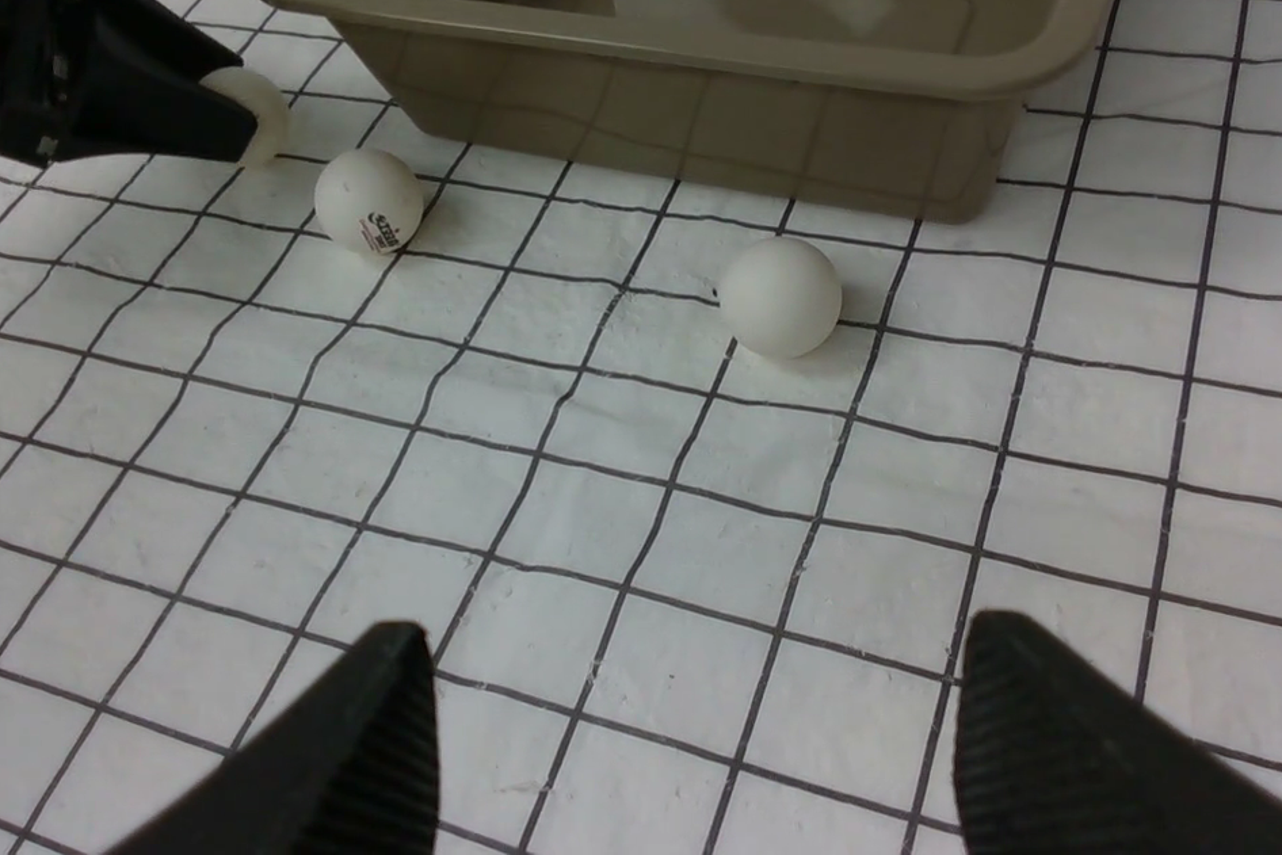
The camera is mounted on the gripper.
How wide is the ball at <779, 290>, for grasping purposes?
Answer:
3.9 cm
